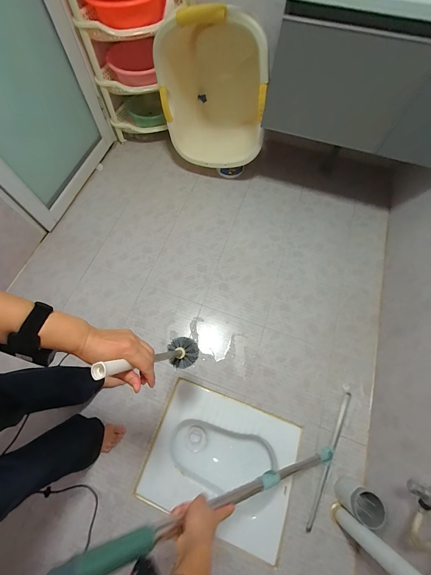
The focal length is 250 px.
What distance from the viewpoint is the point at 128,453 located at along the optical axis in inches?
37.15

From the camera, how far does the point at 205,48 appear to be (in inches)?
38.54

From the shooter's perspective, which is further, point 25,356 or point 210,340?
point 210,340

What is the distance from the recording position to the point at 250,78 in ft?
3.88

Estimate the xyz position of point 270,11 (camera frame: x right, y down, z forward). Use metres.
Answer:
(0.236, -1.201, 1.011)

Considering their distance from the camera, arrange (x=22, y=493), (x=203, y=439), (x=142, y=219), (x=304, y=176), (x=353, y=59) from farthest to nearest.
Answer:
(x=304, y=176), (x=142, y=219), (x=203, y=439), (x=353, y=59), (x=22, y=493)

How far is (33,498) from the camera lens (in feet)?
2.85

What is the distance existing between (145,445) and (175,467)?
0.441 ft

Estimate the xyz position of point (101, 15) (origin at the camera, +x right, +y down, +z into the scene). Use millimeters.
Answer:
(-435, -1036, 860)

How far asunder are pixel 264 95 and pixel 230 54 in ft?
1.01

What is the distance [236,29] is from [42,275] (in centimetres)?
131.1

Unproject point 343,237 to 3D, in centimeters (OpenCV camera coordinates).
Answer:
(67.4, -27.0, 131.7)

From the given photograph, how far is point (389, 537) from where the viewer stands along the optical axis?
2.610 feet

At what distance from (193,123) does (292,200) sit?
2.303 ft

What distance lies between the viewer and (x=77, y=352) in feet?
1.16

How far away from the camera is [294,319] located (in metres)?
1.14

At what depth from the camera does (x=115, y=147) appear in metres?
1.36

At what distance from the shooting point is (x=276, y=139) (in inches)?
50.87

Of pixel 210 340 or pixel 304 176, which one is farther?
pixel 304 176

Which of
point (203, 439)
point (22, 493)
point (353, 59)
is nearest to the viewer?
point (22, 493)

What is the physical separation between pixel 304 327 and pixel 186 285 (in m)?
0.57

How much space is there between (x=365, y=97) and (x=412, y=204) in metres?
0.57

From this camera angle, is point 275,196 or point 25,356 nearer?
point 25,356
